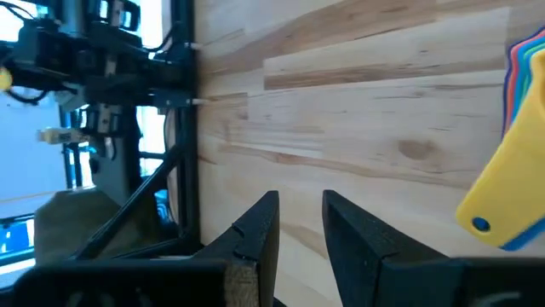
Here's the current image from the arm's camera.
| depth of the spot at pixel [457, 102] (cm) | 22.7 |
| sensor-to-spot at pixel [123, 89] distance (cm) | 36.7 |
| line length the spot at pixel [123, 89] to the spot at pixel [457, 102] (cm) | 38.7 |
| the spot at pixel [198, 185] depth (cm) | 60.9 |
